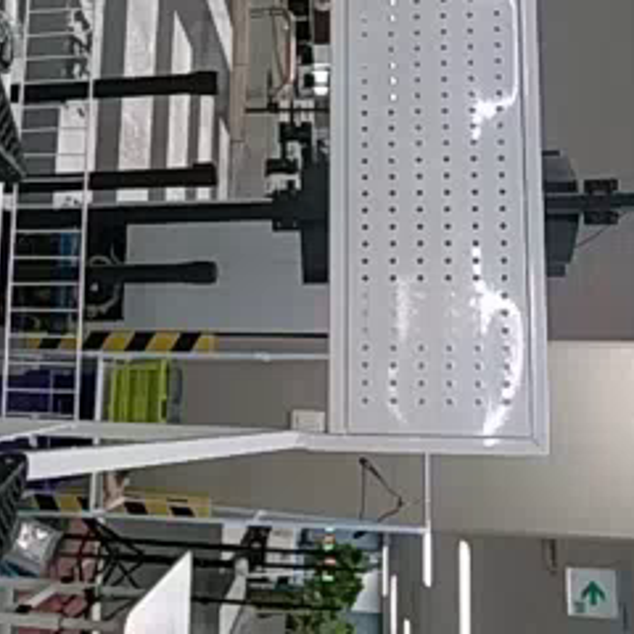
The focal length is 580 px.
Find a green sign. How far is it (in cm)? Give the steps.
Location: (593, 593)
Endpoints: (566, 594), (616, 594)
Size in pixels = 616 - 566 = 50 px
Actual size ≈ 22.5 cm
Distance = focal length × actual size / size in pixels = 580 × 22.5 / 50 = 261.0 cm
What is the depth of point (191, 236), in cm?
234.1
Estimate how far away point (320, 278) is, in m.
1.609
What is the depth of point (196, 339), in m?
2.221
